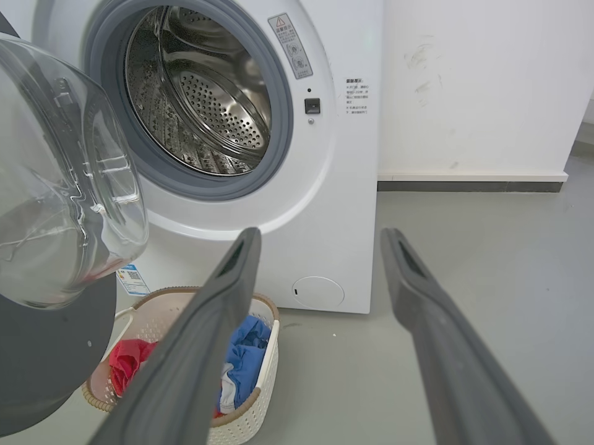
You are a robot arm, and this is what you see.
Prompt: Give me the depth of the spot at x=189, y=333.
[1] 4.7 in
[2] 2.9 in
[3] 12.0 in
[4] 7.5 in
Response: 2

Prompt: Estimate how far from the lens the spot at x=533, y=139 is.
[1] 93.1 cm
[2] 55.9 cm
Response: 1

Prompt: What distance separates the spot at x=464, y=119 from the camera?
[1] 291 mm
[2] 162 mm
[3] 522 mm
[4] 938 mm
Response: 4

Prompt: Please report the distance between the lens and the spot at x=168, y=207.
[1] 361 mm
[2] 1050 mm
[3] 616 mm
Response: 3

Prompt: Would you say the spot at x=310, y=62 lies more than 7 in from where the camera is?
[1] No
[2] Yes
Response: 2

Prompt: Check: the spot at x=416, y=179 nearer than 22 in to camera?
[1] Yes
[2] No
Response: 2

